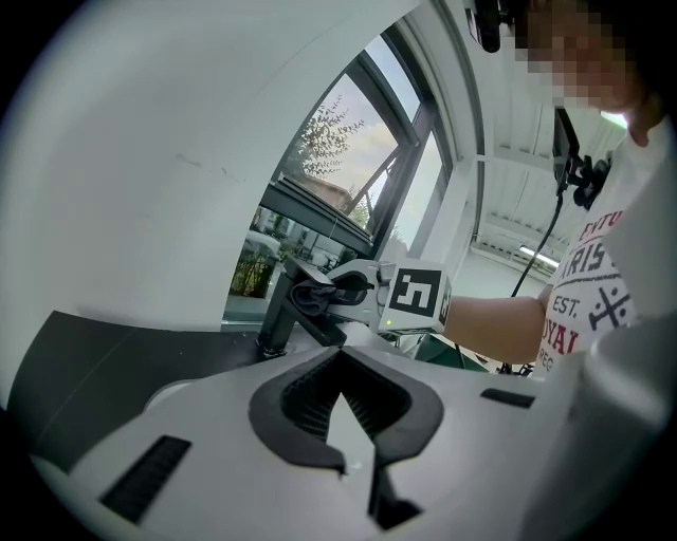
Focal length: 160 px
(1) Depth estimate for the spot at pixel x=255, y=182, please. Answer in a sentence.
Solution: In camera coordinates, the spot at pixel x=255, y=182 has a depth of 23.4 cm.
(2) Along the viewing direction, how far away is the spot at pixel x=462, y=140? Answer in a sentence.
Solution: The distance from the camera to the spot at pixel x=462, y=140 is 116.2 cm.
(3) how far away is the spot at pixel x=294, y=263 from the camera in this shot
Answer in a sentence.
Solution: The spot at pixel x=294, y=263 has a depth from the camera of 25.4 cm.
